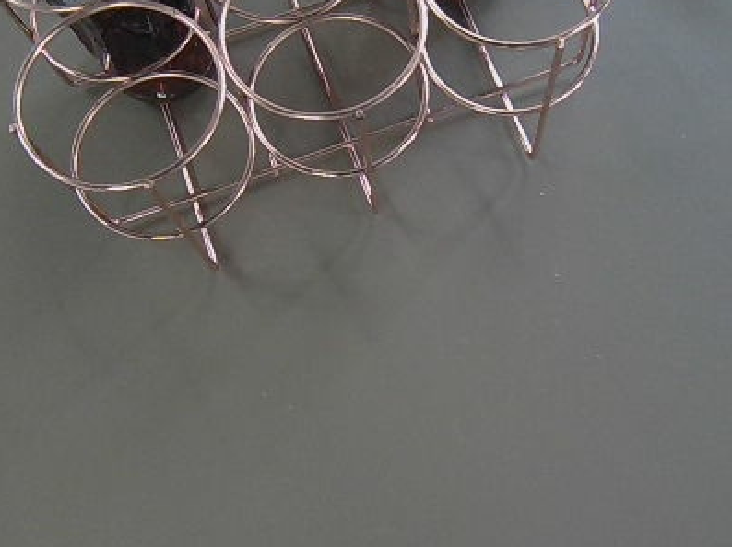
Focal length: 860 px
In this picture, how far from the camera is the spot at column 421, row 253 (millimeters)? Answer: 450 mm
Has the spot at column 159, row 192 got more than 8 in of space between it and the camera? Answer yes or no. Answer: yes
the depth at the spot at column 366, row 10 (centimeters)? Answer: 49.2 cm
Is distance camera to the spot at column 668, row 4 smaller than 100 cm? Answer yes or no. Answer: yes
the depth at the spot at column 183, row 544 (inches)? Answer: 16.4 in
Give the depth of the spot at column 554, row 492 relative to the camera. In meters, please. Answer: 0.411 m
